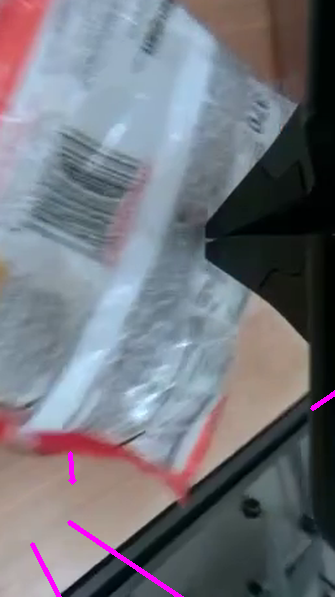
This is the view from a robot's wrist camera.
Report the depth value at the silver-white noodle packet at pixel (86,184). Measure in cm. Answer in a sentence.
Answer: The distance between the lens and the silver-white noodle packet at pixel (86,184) is 10.0 centimeters.
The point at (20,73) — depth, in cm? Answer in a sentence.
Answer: The point at (20,73) has a depth from the camera of 8.9 centimeters.
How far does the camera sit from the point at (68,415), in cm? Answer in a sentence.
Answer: From the viewpoint of this photo, the point at (68,415) is 10.5 centimeters away.
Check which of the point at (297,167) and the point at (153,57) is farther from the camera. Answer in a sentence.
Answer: Of the point at (297,167) and the point at (153,57), the more remote from the camera is the point at (153,57).
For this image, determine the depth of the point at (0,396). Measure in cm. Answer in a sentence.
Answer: As far as I can tell, the point at (0,396) is 9.5 centimeters from the camera.
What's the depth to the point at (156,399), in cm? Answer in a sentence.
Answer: The point at (156,399) is at a depth of 12.0 centimeters.
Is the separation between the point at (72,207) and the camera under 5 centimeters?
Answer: no
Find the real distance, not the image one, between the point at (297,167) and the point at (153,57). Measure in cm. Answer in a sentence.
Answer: The distance from the point at (297,167) to the point at (153,57) is 6.6 centimeters.
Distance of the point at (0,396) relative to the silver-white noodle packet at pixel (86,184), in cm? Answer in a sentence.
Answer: The vector from the silver-white noodle packet at pixel (86,184) to the point at (0,396) has a length of 5.3 centimeters.
